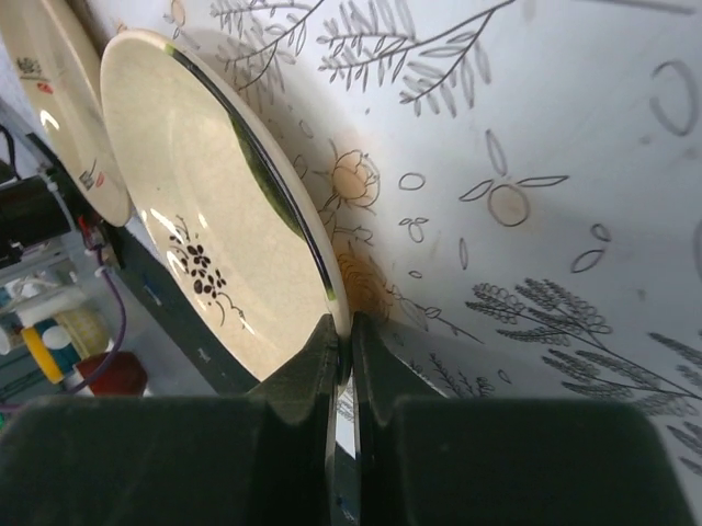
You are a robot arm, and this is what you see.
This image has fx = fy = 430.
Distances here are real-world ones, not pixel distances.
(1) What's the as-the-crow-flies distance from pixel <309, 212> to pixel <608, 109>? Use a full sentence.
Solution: The real-world distance between pixel <309, 212> and pixel <608, 109> is approximately 2.7 in.
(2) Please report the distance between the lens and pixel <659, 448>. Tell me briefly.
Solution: Pixel <659, 448> lies at roughly 1.3 in from the camera.
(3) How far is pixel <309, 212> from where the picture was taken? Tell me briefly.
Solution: The distance from the camera to pixel <309, 212> is 4.4 in.
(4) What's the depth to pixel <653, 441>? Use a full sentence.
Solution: From where the picture was taken, pixel <653, 441> is about 1.3 in away.
